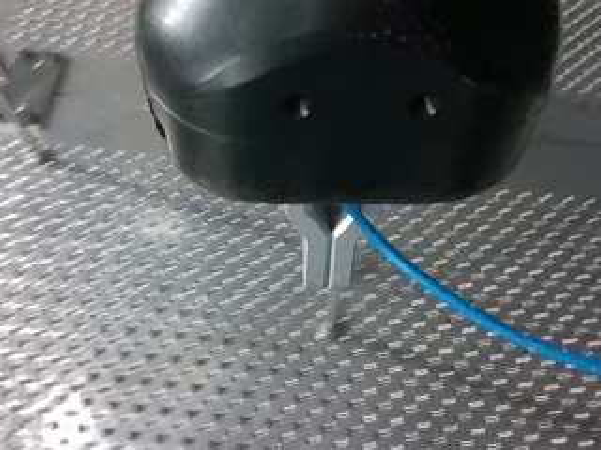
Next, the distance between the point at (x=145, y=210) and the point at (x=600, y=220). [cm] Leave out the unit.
41.0
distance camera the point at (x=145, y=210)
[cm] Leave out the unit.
51.0
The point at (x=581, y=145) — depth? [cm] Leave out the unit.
57.2
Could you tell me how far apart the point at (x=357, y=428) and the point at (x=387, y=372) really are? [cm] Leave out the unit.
5.0
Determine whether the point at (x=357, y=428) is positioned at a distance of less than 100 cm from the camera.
yes
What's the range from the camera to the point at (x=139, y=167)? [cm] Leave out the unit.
53.4
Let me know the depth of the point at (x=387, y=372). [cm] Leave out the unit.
44.6
